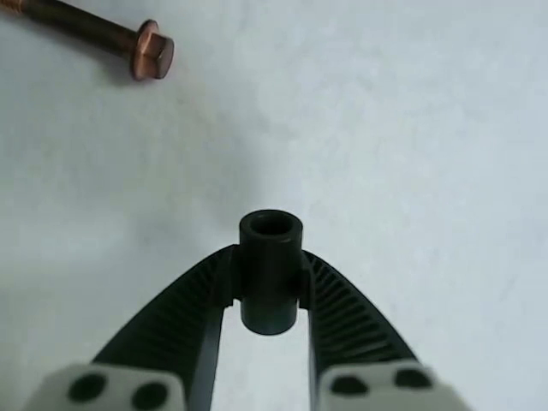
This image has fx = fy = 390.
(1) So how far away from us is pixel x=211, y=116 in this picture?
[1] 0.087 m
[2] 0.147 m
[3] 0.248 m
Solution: 2
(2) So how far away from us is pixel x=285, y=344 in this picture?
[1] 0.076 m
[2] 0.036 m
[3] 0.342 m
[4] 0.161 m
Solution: 4
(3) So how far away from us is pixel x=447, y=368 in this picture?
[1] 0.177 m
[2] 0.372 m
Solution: 1
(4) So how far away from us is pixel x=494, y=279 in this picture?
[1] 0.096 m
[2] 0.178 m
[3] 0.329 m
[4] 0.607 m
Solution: 2
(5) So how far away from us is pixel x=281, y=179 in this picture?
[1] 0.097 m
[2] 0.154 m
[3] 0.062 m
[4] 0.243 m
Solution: 2
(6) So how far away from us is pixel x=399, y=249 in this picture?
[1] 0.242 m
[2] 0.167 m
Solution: 2
